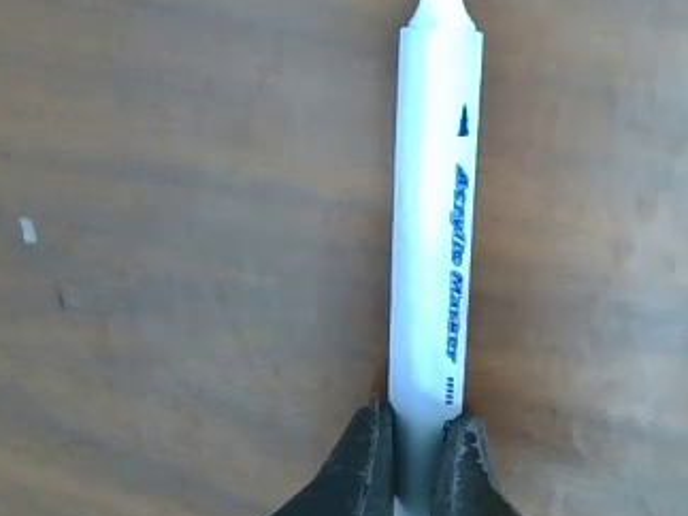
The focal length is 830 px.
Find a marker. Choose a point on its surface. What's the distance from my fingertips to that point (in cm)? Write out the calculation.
Where the fingertips would meet: pixel (421, 434), depth ≈ 14.8 cm
Marker: pixel (441, 39), depth ≈ 12.2 cm
Ahead = object depth − fingertip depth = 12.2 − 14.8 = -2.6 cm
Right of the fingertips ≈ 0.4 cm
Down from the fingertips ≈ -6.2 cm
Distance = √(ahead² + right² + down²) = √((-2.6)² + 0.4² + (-6.2)²) = 6.7 cm
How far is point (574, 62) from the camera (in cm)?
13.2
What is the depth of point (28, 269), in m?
0.145
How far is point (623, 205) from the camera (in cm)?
13.9
